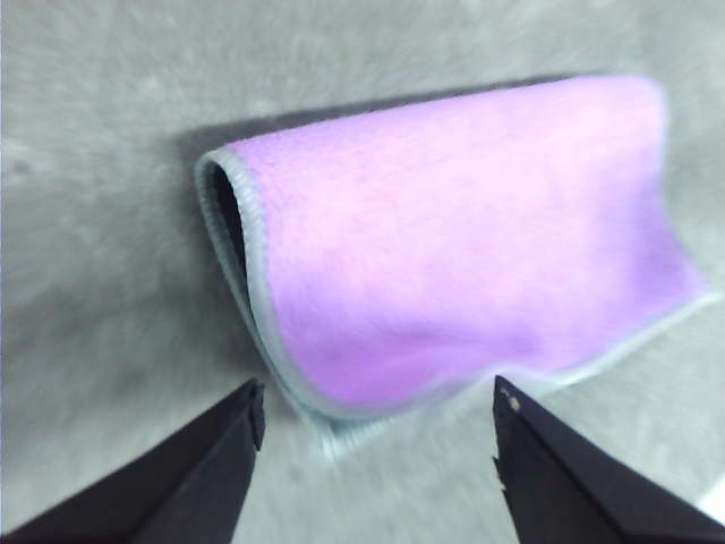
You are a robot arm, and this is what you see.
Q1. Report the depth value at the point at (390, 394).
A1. I'd estimate 178 mm.

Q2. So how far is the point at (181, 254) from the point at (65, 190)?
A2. It's about 35 mm.

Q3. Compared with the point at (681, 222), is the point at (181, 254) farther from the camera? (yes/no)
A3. No

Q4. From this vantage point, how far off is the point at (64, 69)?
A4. I'd say 143 mm.

